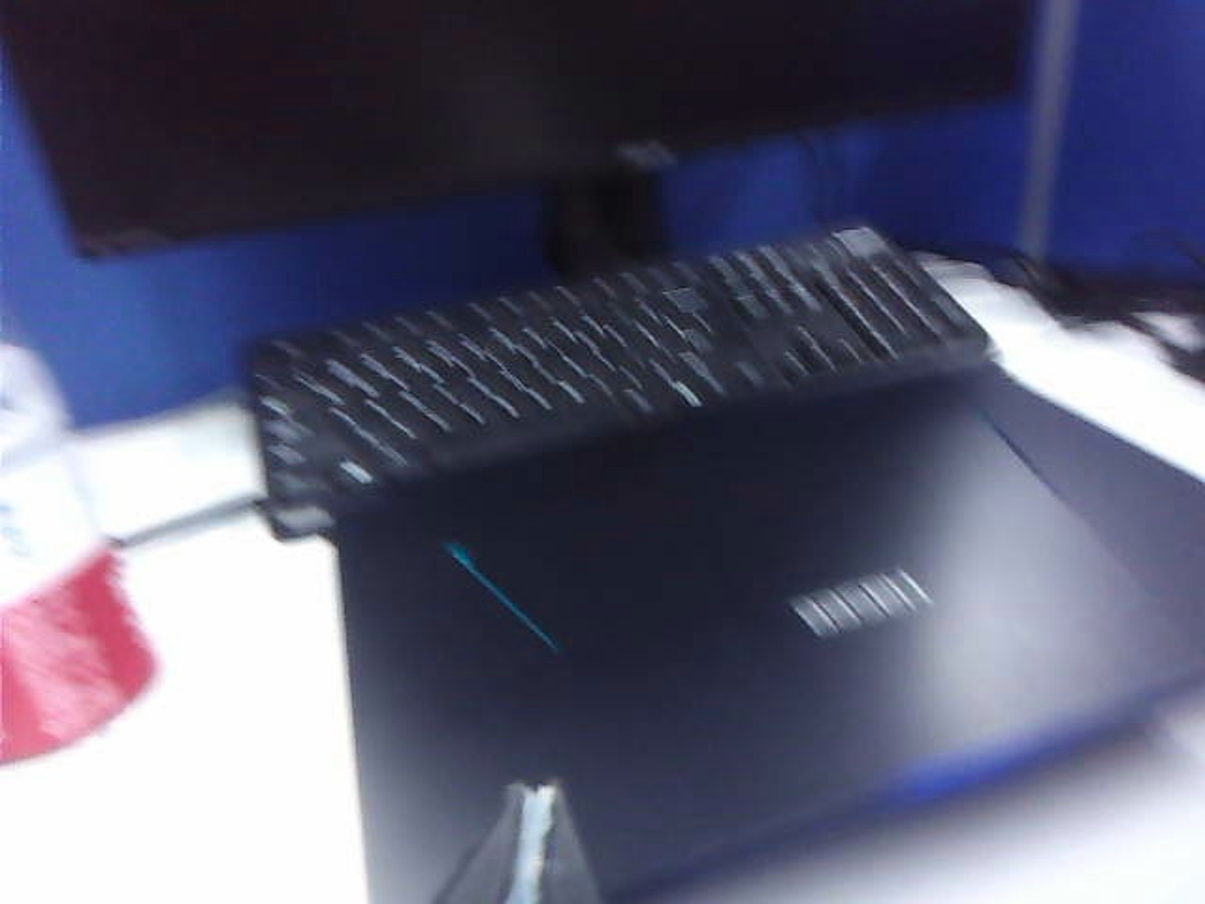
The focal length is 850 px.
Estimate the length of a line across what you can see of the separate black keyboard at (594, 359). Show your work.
Real size ≈ 43.4 cm
Endpoints: (260, 444), (926, 275)
Apparent size = √((926 − 260)² + (444 − 275)²) = 687 px
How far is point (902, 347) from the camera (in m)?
0.529
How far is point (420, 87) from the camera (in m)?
0.447
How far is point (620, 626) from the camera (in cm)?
30.5
